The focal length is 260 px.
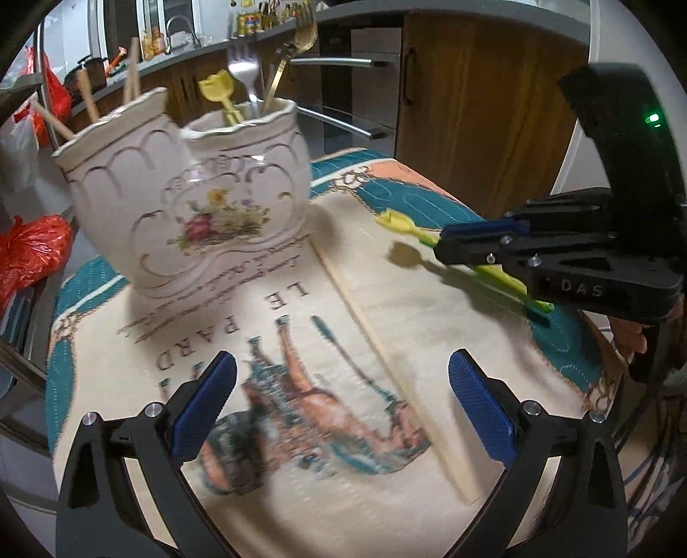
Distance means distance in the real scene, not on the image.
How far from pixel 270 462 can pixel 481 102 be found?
1.874 ft

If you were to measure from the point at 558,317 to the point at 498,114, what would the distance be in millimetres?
399

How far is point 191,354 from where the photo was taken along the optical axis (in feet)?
0.452

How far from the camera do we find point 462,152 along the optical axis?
462 mm

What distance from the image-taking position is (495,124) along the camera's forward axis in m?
0.358

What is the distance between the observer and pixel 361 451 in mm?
105

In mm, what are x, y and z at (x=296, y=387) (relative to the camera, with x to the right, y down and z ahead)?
(-22, 55, 128)

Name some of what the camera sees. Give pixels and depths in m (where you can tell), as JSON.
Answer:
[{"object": "yellow-green slotted plastic fork-pick", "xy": [401, 223], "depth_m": 0.172}, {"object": "small yellow plastic fork", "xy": [219, 92], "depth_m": 0.148}, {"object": "long pale wooden chopstick", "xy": [385, 358], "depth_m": 0.138}, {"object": "silver fork", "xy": [244, 71], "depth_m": 0.141}, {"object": "flower motif", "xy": [199, 227], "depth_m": 0.148}, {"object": "gold-toned utensil", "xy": [296, 41]}]

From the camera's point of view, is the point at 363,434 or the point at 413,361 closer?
the point at 363,434

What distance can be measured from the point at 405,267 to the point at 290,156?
4.19 inches

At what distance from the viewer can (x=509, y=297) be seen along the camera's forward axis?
0.159 meters

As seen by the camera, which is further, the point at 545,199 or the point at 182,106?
the point at 182,106

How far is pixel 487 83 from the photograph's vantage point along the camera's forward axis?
31.8 cm

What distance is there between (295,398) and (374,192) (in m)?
0.194

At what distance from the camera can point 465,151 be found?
17.88 inches

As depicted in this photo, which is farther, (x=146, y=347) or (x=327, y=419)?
(x=146, y=347)

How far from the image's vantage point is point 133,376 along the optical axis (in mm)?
125

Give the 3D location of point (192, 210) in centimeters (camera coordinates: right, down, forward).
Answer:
(-8.9, -4.3, 13.7)
